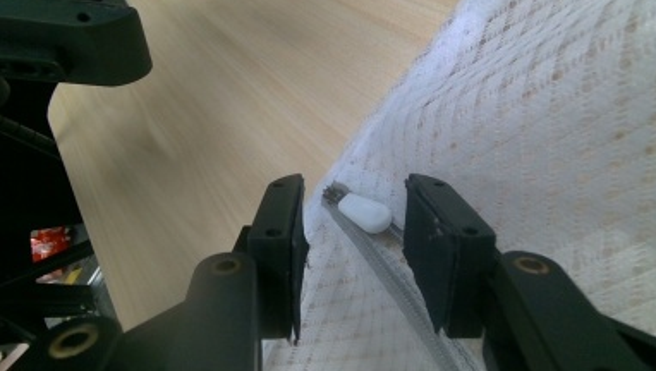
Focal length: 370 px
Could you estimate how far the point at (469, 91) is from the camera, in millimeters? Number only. 119
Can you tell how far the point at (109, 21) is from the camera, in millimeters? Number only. 89
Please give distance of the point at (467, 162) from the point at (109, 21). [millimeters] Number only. 107
